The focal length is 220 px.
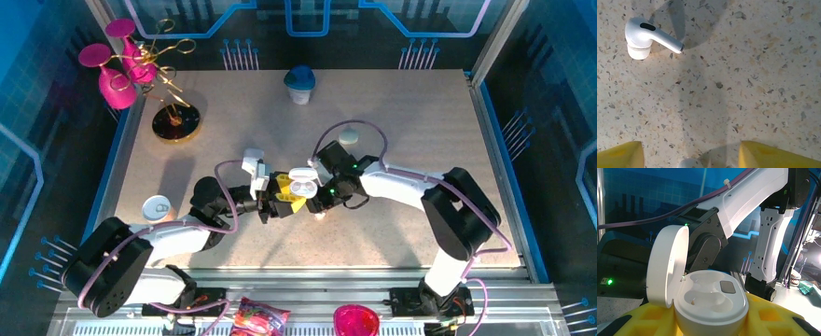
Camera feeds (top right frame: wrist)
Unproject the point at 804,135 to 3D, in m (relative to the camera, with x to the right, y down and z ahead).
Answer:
(0.045, 0.024, 0.112)

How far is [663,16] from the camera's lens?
0.12 metres

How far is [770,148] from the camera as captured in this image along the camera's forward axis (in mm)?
86

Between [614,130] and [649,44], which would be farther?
[614,130]

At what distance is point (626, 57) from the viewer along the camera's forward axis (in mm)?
128

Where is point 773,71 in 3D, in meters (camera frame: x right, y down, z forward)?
(0.031, -0.006, 0.110)

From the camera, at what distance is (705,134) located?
0.407 feet

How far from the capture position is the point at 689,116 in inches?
4.91

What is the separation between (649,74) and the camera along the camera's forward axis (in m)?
0.13

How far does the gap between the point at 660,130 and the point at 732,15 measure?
7.6 cm

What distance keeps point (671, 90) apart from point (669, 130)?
0.02 meters

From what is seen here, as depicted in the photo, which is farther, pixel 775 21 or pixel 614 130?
pixel 614 130

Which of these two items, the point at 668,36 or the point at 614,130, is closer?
the point at 668,36

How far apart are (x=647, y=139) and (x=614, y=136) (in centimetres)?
2.5

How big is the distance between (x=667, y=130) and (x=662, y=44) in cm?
5.1

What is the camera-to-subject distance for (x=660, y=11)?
11.8cm

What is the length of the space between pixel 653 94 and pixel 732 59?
5.0 centimetres

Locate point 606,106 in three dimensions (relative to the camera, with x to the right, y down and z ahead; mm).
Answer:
(-66, 14, 138)

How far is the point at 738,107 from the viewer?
0.12 meters

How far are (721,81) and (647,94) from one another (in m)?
0.04

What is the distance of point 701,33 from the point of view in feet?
0.38
